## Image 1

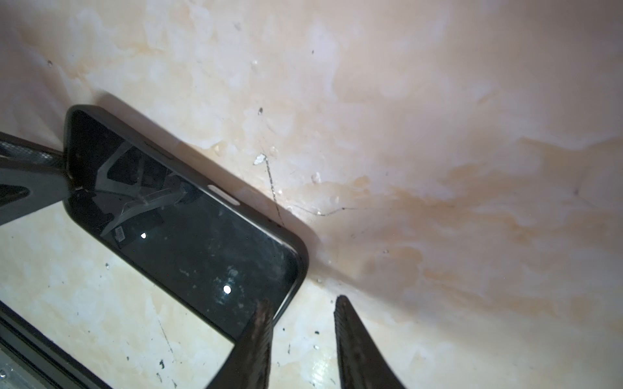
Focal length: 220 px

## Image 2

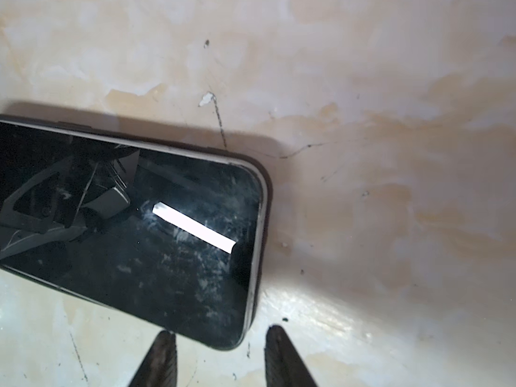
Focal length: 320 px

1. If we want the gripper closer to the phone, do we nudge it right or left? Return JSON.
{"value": "left"}
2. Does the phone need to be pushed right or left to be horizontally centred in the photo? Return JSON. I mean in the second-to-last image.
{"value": "right"}
